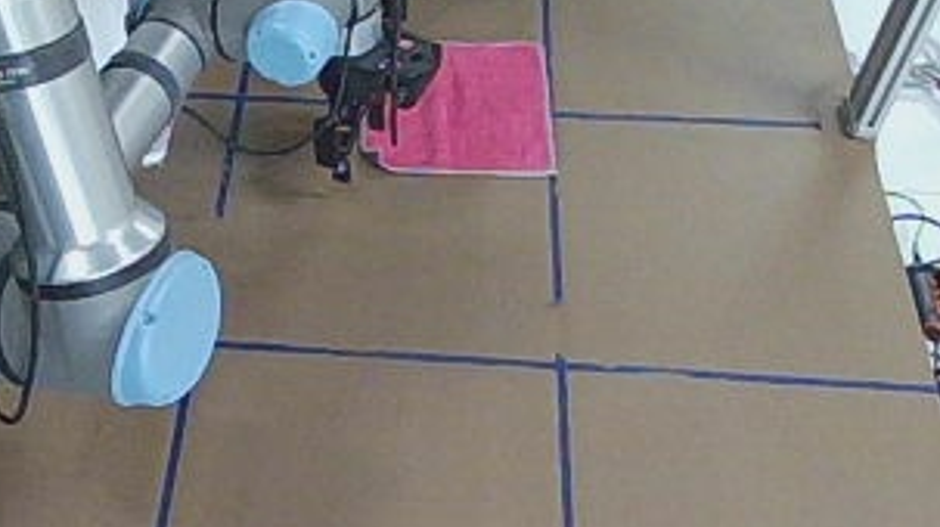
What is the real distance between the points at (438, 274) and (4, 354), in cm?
58.8
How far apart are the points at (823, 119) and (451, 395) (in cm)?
65.2
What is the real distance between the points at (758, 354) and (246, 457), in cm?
56.8
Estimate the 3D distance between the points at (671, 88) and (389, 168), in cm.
40.7
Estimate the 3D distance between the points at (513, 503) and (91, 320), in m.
0.51
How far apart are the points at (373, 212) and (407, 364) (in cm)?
22.3
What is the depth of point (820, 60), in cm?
152.6
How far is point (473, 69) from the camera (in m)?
1.51
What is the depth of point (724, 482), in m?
1.16
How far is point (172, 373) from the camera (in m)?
0.83
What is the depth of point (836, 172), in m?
1.41
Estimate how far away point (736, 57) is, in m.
1.53
